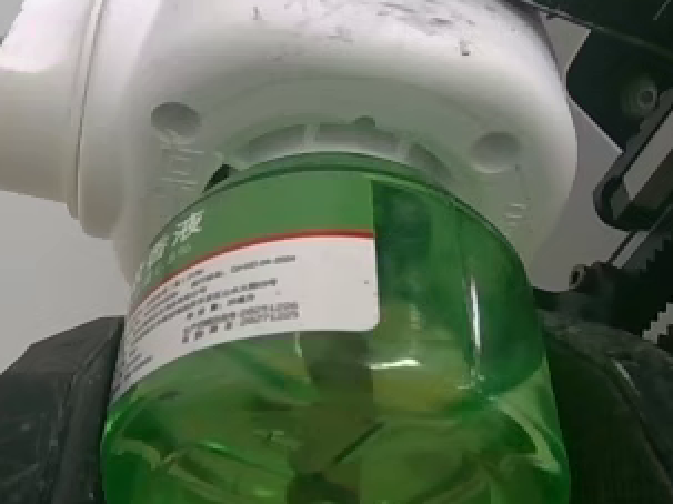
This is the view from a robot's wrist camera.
What distance is the white heater at pixel (316, 23) from the camera at? Answer in a sentence.
The white heater at pixel (316, 23) sits 8.5 centimeters from the camera.
Give me the range from the camera to point (58, 471). Answer in a sentence.
As far as I can tell, point (58, 471) is 6.6 centimeters from the camera.
How far into the scene is the green bottle at pixel (338, 382), counting from the camera? Answer in a sentence.
In this image, the depth of the green bottle at pixel (338, 382) is roughly 6.9 centimeters.
What's nearer the camera in this picture, point (123, 125) or point (74, 449)? Answer in a sentence.
Comparing point (123, 125) with point (74, 449), the nearer to the camera is point (74, 449).
Find the depth of point (525, 318). Answer in a sentence.
As far as I can tell, point (525, 318) is 8.1 centimeters from the camera.
